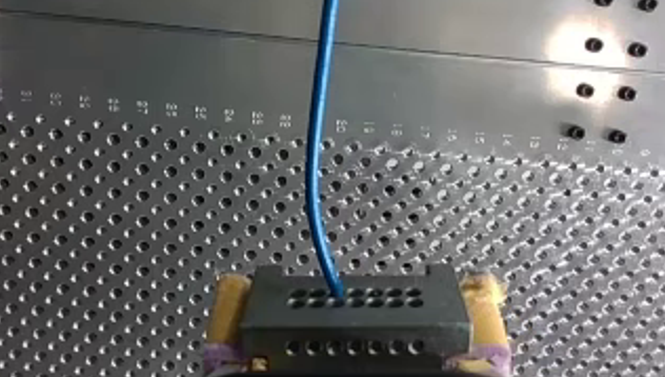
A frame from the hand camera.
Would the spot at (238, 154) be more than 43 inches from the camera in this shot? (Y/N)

N

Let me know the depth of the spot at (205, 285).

About 19.2 inches

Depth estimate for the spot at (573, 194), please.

About 18.3 inches

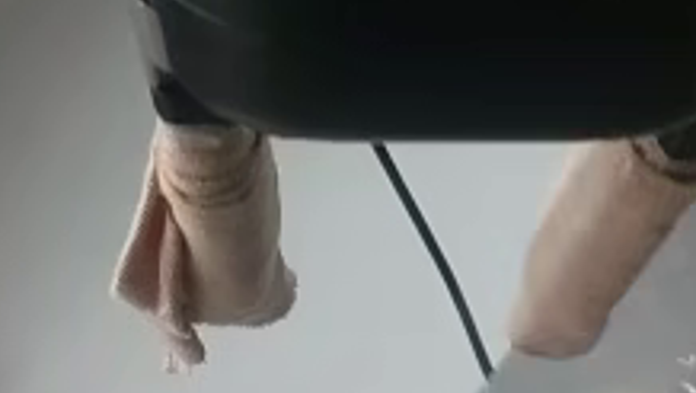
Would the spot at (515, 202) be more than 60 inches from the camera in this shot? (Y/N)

N

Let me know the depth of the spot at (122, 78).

About 64.6 inches

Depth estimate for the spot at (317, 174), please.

About 53.2 inches

